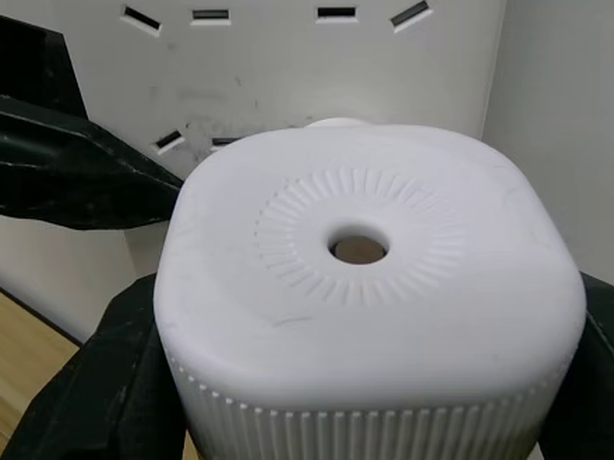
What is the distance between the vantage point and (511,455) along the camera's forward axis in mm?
71

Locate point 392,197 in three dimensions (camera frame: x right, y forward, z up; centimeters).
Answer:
(1.3, 8.3, 0.5)

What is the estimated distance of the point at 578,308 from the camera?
0.222ft

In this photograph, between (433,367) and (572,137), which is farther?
(572,137)

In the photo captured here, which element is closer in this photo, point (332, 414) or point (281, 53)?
point (332, 414)

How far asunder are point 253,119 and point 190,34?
0.072 ft

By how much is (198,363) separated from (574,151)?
149mm

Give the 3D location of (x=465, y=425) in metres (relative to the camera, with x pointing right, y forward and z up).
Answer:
(0.018, 0.063, -0.023)

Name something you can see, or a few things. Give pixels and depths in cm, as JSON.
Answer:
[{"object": "mosquito repellent heater", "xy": [360, 251], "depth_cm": 8.1}]

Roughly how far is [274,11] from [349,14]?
0.049ft

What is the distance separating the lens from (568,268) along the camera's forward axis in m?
0.071

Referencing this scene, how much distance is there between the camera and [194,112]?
12.0 cm

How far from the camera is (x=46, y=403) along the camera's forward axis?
6.3cm

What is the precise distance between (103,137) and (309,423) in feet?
0.283

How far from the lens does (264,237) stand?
7.6cm

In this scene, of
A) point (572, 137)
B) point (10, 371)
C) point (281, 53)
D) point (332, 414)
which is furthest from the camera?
point (10, 371)

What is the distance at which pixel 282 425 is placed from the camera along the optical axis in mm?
62

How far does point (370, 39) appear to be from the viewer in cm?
10.8
